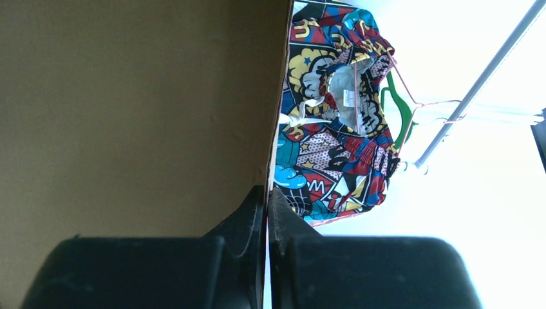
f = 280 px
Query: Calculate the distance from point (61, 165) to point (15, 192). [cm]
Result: 4cm
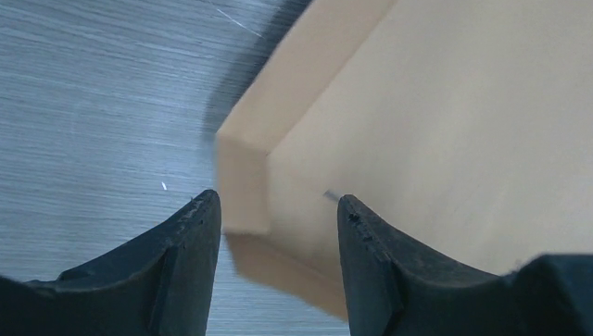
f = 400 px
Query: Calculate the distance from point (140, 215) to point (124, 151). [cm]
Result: 5cm
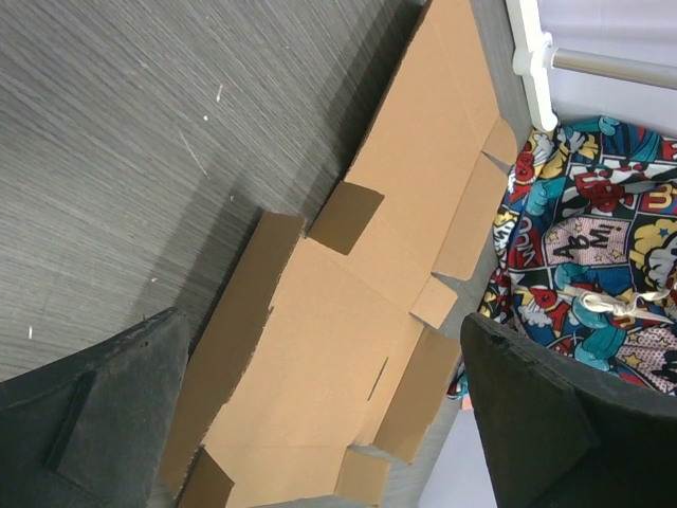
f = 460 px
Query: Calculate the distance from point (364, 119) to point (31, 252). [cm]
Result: 27cm
